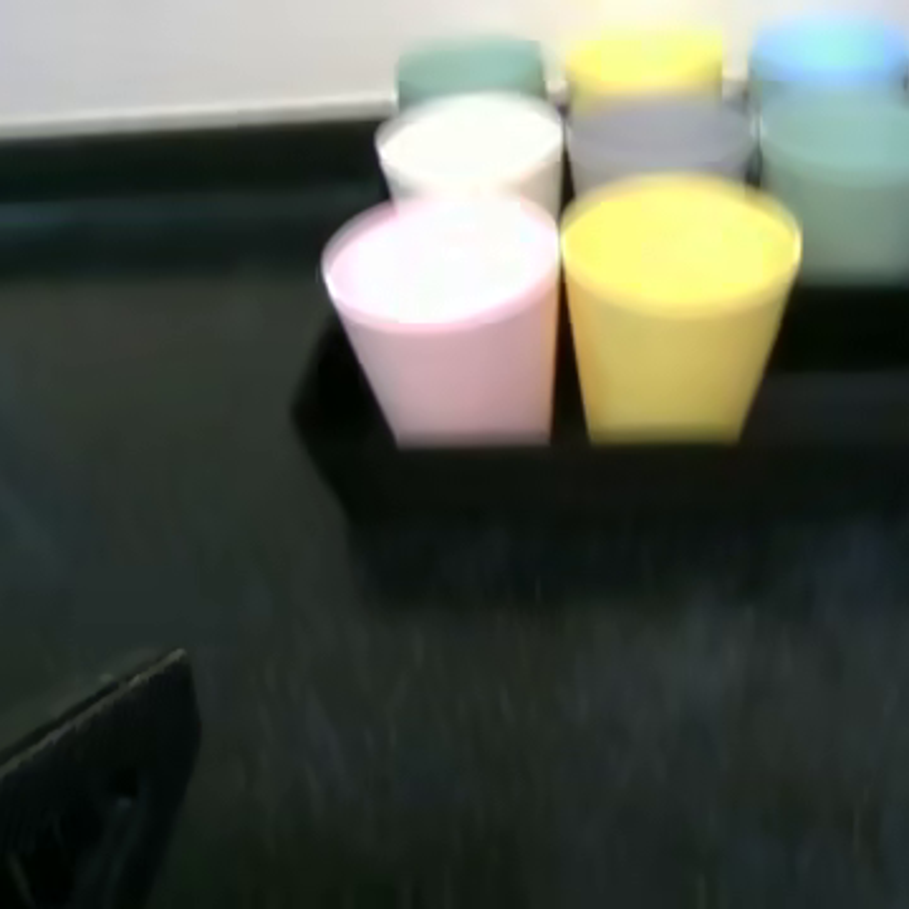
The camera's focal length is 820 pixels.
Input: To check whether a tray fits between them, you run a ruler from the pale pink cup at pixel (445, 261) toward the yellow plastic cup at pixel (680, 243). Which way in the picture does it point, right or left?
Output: Right
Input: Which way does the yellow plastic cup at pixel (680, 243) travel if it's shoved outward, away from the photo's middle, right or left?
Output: Right
